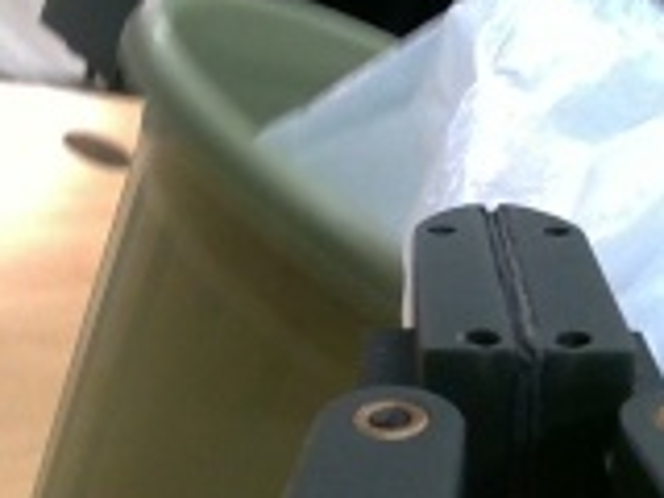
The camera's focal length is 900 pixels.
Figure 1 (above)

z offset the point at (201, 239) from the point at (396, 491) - 0.115 m.
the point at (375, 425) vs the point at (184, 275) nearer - The point at (375, 425).
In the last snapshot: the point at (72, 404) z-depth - 0.239 m.
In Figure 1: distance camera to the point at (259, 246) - 0.170 m.
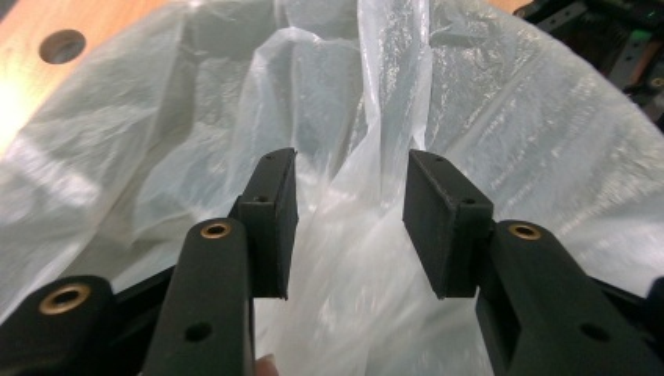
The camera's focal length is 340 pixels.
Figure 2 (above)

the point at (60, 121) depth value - 0.116 m.
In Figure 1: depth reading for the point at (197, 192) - 0.179 m.
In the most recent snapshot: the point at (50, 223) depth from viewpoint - 0.111 m.
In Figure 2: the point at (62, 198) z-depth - 0.114 m.
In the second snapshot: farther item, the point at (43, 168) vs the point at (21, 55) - The point at (21, 55).
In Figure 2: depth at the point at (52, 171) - 0.111 m.
